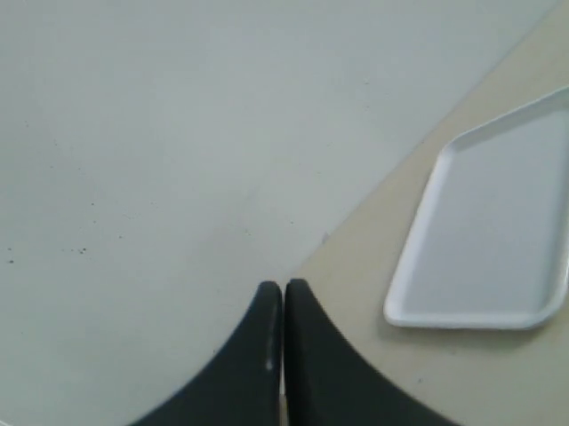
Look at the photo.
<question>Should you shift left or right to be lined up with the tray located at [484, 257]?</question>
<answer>right</answer>
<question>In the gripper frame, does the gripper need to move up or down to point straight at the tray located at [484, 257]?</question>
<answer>down</answer>
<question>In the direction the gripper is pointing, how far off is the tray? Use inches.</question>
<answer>9.9 inches</answer>
